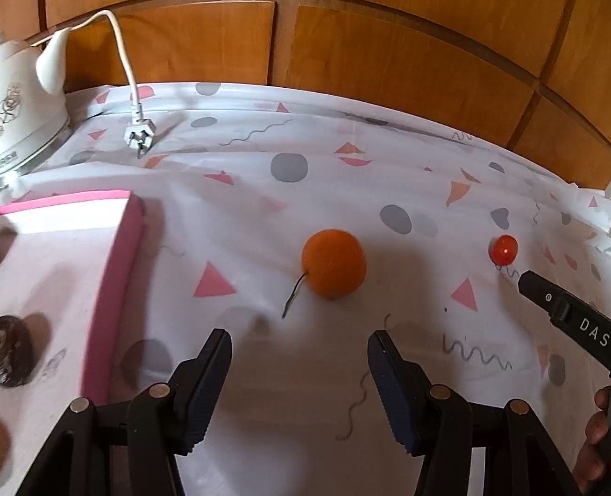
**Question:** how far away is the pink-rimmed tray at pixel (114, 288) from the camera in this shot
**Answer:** About 5.2 inches from the camera.

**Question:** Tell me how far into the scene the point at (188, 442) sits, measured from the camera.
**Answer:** Around 2.3 inches.

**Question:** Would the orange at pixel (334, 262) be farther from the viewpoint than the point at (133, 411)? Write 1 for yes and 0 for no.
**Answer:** 1

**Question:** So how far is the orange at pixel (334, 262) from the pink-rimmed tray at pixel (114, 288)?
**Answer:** Estimated: 4.9 inches.

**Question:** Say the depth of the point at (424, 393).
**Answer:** It's about 2.9 inches away.

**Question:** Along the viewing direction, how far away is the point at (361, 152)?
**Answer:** 11.7 inches from the camera.

